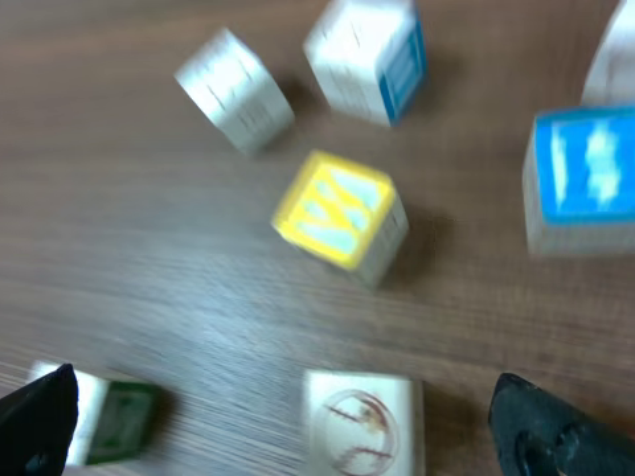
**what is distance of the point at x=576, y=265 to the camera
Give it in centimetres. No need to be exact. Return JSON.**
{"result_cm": 14}

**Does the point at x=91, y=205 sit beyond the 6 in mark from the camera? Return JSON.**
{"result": true}

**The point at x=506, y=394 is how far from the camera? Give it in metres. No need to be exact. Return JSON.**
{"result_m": 0.09}

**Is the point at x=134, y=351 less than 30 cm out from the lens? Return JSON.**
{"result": true}

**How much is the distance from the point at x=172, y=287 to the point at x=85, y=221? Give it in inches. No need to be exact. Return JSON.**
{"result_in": 3}

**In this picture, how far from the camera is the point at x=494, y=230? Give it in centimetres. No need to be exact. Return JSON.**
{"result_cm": 15}

